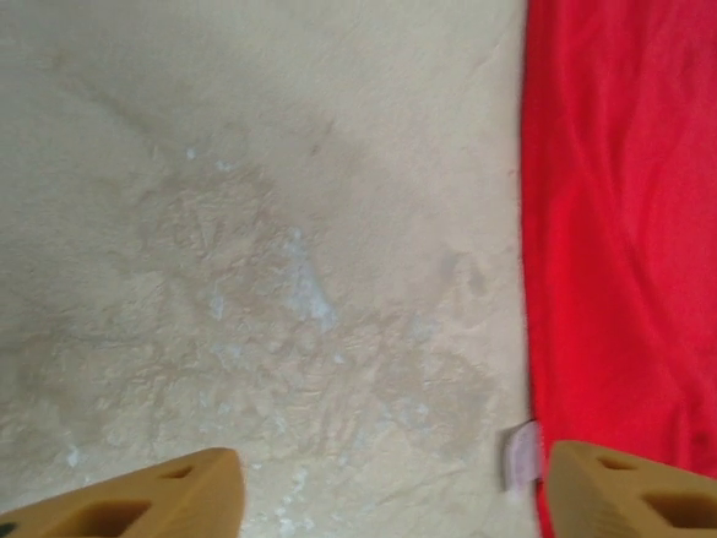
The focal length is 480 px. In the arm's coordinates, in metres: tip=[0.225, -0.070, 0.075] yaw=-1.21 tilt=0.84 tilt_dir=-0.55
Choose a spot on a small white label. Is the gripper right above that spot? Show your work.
Small white label: at (522, 454)
Where the gripper would land: (248, 408)
Error right in the image ≈ 0.143 m
Error up in the image ≈ -0.043 m
Image right, in the arm's axes = (cos(yaw), sin(yaw)) = (cos(-1.21), sin(-1.21)) = (0.353, -0.936)
Image up, in the arm's axes = (-sin(yaw), cos(yaw)) = (0.936, 0.353)
Move = error right * image right + error up * image up = 0.143 * (0.353, -0.936) + (-0.043) * (0.936, 0.353) = (0.010, -0.149) m
New position = tip + move = (0.225, -0.070) + (0.010, -0.149) = (0.235, -0.219) m
Length of the move = sqrt(0.010^2 + (-0.149)^2) = 0.149 m
Lined up (within 0.02 m)? 0.149 >= 0.02, so no
